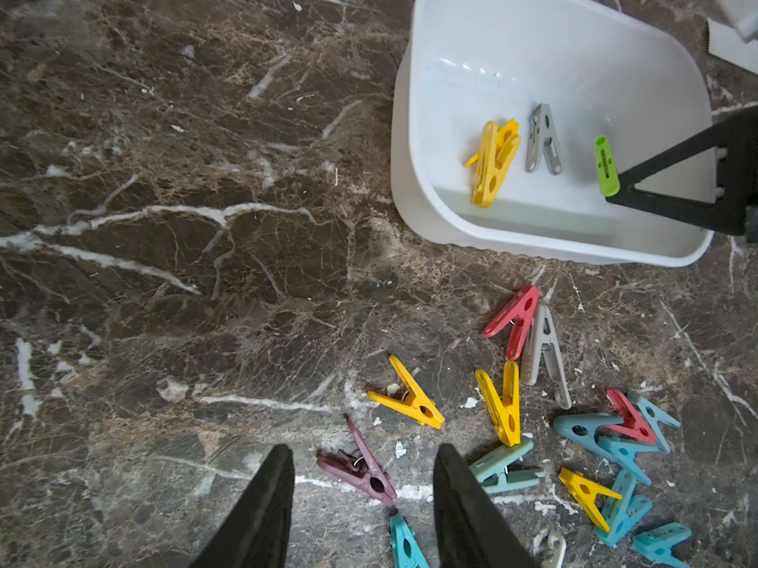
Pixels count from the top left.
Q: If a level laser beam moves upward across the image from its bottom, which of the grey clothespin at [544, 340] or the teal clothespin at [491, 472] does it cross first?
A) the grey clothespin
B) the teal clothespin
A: B)
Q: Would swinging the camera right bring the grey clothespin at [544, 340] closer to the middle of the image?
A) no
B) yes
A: B)
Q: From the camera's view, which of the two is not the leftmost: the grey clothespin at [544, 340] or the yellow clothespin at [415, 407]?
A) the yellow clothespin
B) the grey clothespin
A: B)
